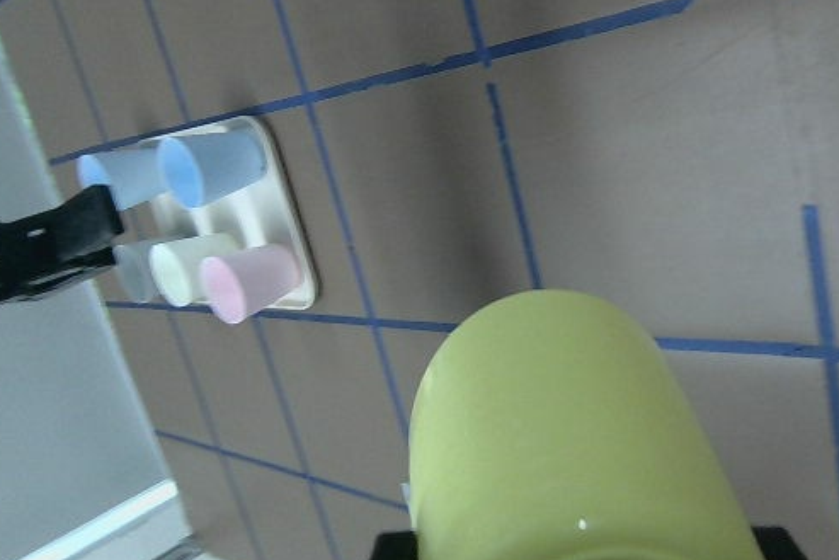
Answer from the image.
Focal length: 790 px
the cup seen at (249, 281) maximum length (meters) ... 0.103
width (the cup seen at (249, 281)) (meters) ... 0.066
